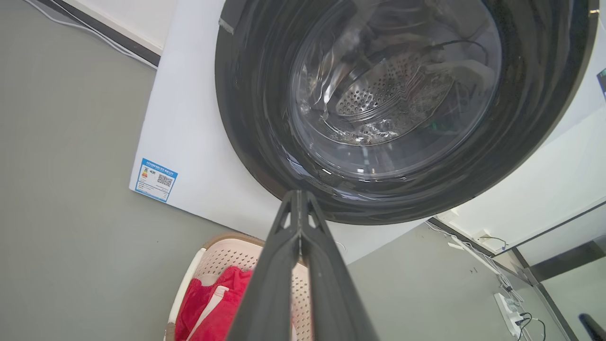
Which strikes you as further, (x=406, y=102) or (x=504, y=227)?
(x=504, y=227)

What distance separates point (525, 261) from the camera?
1.756 m

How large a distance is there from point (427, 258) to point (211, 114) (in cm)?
108.7

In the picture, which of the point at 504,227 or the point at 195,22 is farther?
the point at 504,227

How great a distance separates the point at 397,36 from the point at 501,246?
166.4 centimetres

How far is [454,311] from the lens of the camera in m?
0.880

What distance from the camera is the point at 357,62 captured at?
0.334 m

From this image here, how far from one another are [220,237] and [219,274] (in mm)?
121

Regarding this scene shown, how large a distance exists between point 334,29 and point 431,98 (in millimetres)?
197

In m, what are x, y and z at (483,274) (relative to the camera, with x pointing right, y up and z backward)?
(1.020, -0.620, -1.247)

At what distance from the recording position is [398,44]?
0.313 meters

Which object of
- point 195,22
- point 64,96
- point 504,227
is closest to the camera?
point 195,22

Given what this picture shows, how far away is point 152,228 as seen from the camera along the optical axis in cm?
47.1

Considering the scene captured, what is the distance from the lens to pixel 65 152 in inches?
18.79

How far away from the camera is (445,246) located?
1190 millimetres

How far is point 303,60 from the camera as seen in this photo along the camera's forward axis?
31.0 centimetres

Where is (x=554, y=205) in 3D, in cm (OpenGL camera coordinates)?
(128.6, -21.0, -110.3)

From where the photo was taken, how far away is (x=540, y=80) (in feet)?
0.905

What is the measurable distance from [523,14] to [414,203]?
0.301 m

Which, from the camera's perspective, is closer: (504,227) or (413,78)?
(413,78)

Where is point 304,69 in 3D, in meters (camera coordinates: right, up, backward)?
(0.004, 0.133, -0.321)

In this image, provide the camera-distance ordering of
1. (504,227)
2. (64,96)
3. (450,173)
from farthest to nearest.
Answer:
(504,227), (64,96), (450,173)

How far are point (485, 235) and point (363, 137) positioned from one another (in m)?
1.369
